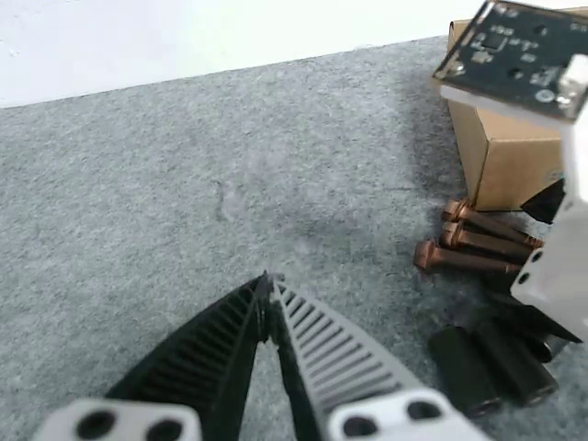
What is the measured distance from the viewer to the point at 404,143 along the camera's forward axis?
0.995ft

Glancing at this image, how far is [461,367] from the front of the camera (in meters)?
0.175

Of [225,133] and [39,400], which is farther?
[225,133]

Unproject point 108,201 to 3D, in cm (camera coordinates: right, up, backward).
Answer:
(-14.2, 1.6, -31.9)

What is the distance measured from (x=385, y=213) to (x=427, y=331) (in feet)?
0.271

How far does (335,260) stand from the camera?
0.242 metres

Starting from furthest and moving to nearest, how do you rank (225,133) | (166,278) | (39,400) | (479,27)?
1. (225,133)
2. (166,278)
3. (39,400)
4. (479,27)

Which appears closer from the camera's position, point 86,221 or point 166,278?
point 166,278

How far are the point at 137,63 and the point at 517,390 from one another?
43.6 centimetres

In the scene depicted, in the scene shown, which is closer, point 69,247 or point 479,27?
point 479,27

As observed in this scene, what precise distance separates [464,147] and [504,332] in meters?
0.129

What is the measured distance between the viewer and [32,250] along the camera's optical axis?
0.970ft

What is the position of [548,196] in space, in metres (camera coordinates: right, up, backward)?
(0.129, 0.014, -0.211)

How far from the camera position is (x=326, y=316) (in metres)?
0.107

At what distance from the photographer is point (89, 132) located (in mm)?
398

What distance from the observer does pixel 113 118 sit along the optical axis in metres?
0.408

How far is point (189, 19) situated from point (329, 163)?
0.727 ft

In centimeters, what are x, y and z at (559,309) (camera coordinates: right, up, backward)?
(9.3, -3.0, -14.5)

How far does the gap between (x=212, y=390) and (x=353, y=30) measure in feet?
1.315

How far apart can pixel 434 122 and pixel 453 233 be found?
4.86 inches

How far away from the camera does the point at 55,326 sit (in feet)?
0.804

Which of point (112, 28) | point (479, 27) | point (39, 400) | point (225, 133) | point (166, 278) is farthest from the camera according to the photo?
point (112, 28)

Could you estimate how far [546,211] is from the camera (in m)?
0.212
